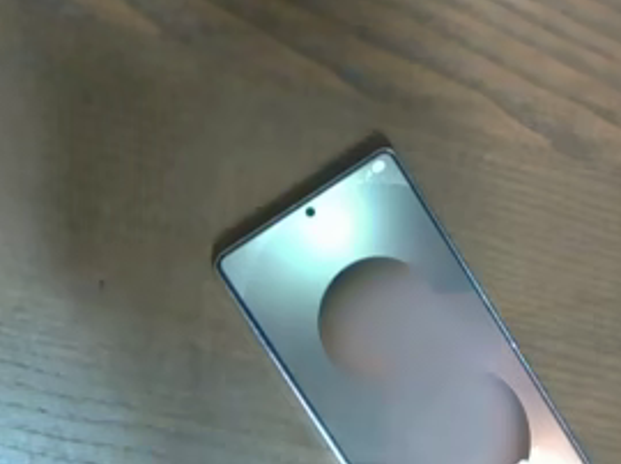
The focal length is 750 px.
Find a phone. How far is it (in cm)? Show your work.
Location: (405, 380)
Edge pixels: (332, 444), (506, 331)
Apparent size = √((506 − 332)² + (444 − 331)²) = 207 px
Real size ≈ 7.6 cm
Distance from the camera = focal length × real size / apparent size = 750 × 7.6 / 207 = 27.5 cm
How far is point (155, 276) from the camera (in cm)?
25.5
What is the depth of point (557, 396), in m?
0.29
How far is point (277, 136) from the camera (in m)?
0.27
